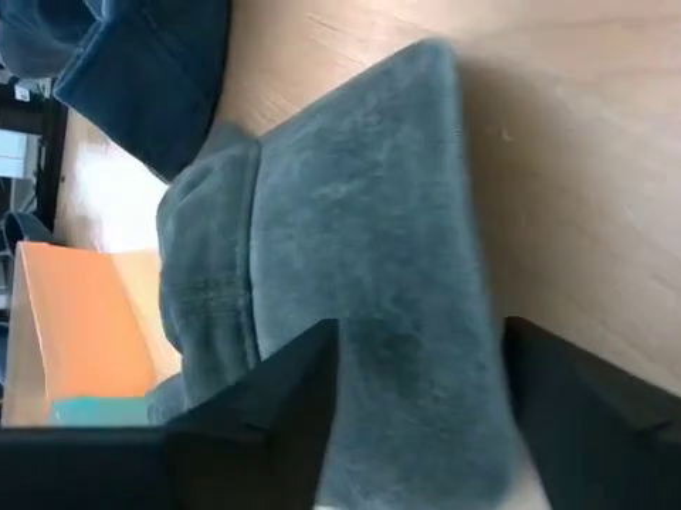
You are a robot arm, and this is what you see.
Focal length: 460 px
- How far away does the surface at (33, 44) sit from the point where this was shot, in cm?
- Its depth is about 40.1 centimetres.
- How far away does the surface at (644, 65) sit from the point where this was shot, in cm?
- Its depth is about 10.3 centimetres.
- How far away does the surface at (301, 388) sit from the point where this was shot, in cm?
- Its depth is about 7.1 centimetres.
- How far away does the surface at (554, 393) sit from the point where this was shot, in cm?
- Its depth is about 7.6 centimetres.
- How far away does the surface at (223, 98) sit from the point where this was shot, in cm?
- Its depth is about 27.9 centimetres.
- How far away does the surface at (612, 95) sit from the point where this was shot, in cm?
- Its depth is about 10.9 centimetres.
